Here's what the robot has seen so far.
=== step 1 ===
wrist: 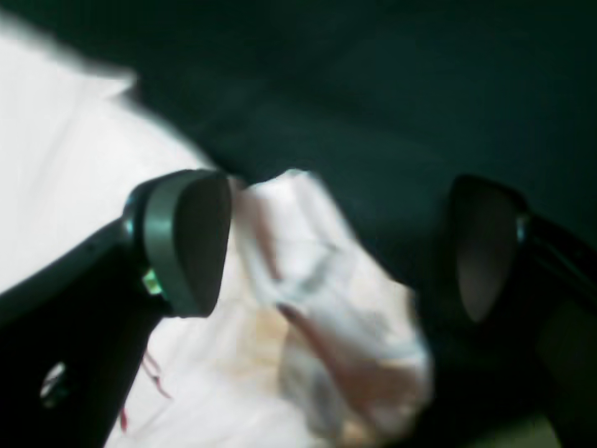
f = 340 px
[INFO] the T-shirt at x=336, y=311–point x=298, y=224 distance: 1.9 in
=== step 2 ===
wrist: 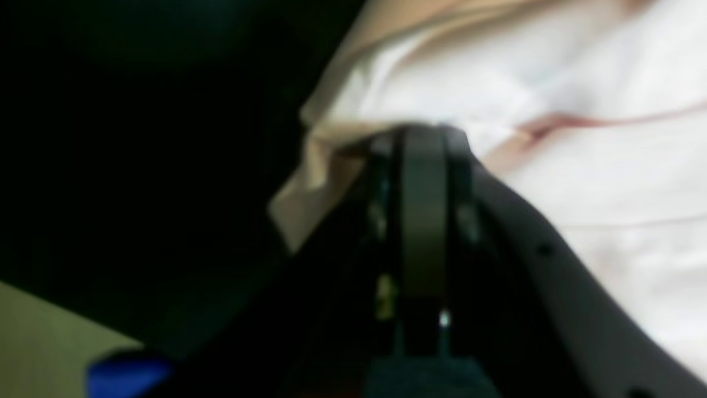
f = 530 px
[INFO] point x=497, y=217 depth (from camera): 3.4 in
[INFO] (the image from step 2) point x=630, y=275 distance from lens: 5.0 in
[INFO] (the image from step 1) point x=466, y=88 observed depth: 5.7 in
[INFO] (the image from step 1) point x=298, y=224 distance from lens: 6.9 in
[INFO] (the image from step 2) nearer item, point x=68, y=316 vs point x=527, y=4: Point x=527, y=4
